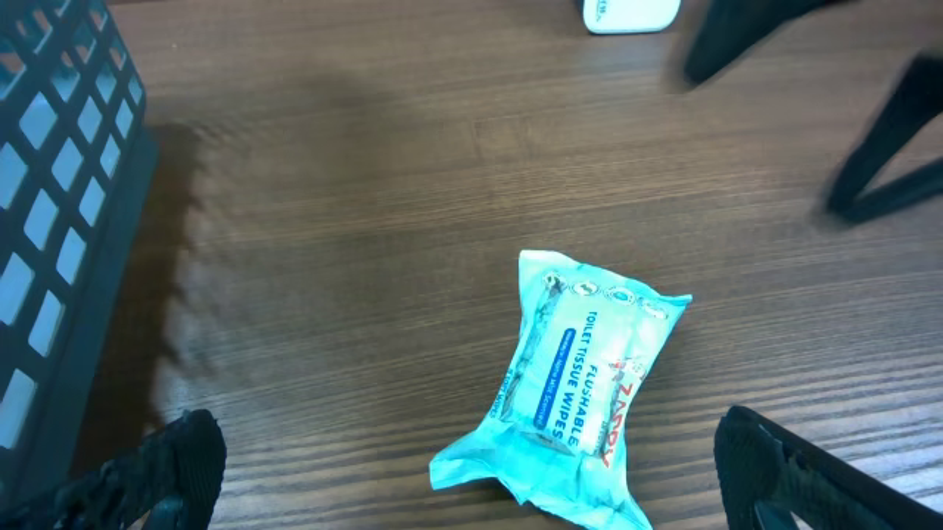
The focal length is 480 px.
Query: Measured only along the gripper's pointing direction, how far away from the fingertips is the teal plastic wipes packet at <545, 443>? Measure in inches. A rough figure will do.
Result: 2
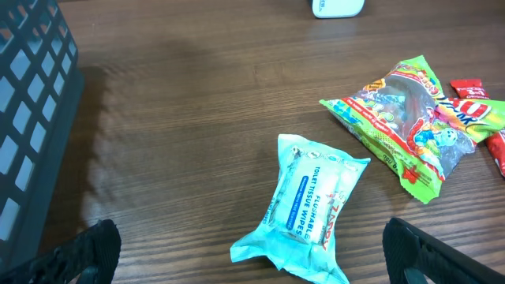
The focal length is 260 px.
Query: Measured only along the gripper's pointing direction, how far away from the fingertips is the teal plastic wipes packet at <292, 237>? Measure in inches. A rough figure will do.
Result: 2
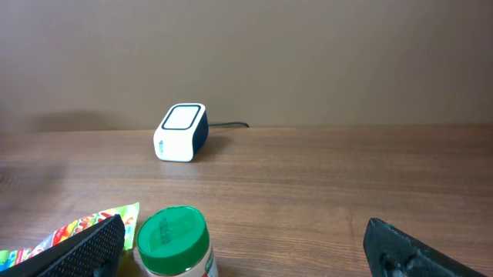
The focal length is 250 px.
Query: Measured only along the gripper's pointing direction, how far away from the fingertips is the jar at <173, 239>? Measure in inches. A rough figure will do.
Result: 4
